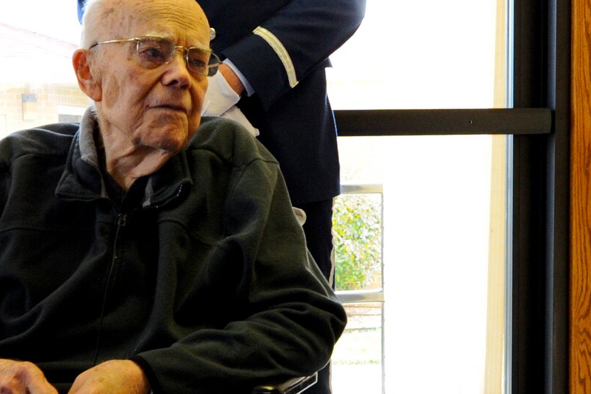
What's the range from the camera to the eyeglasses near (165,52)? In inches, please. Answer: Approximately 77.0 inches.
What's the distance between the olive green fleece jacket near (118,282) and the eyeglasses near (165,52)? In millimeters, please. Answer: Somewhere around 301 millimeters.
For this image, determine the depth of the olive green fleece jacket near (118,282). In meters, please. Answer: About 1.854 meters.
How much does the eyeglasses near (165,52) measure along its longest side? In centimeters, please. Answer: Around 16.2 centimeters long.
